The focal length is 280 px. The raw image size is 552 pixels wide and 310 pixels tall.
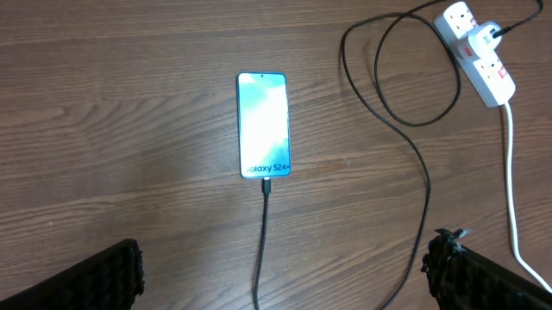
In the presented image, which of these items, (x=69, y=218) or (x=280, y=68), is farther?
(x=280, y=68)

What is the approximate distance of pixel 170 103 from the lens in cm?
39.7

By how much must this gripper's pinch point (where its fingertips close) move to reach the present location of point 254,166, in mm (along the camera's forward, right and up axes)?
(319, -32, 17)

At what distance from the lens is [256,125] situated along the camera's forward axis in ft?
1.37

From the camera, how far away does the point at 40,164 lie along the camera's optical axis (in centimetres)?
35.3

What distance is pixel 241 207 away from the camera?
414 mm

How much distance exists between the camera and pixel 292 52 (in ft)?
1.47

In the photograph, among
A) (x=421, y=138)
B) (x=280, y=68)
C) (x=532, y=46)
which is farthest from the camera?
(x=532, y=46)

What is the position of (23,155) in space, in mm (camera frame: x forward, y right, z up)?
(349, -318, 0)

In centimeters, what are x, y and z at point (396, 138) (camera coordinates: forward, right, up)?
(48.7, 20.9, 3.0)

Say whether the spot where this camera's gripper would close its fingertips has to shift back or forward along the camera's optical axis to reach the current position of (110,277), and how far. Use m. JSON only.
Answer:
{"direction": "back", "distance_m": 0.019}

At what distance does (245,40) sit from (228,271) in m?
0.35

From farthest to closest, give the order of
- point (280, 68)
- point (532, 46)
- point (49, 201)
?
point (532, 46) > point (280, 68) > point (49, 201)

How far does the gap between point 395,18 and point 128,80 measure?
457mm

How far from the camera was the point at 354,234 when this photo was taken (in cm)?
45.9

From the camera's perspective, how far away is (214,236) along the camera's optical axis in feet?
1.32

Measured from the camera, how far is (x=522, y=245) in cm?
54.8

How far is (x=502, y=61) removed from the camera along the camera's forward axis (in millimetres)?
558

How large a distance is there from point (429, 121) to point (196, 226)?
0.44m

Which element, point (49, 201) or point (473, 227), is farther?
point (473, 227)

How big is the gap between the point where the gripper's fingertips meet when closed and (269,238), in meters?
0.34

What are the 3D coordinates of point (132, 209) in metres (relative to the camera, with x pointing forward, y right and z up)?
(0.378, -0.195, -0.073)

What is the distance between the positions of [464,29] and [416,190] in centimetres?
30.5

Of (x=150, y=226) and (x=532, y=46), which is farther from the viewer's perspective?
(x=532, y=46)

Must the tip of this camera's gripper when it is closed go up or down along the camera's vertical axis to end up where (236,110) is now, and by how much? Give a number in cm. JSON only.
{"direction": "up", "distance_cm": 10.1}

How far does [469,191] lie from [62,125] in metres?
0.67

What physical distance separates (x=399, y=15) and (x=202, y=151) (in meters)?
0.42
